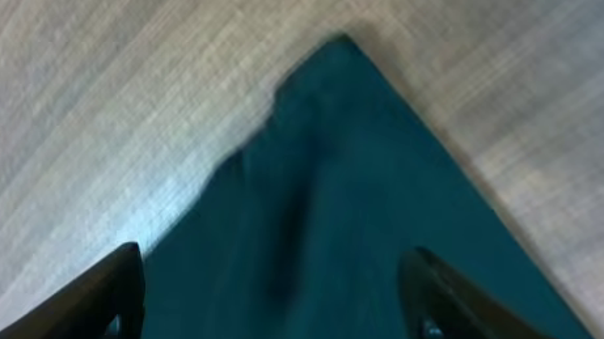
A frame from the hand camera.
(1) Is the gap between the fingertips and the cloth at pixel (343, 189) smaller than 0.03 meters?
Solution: no
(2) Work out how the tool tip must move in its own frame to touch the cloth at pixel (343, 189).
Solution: right by 0.023 meters / down by 0.021 meters / forward by 0.059 meters
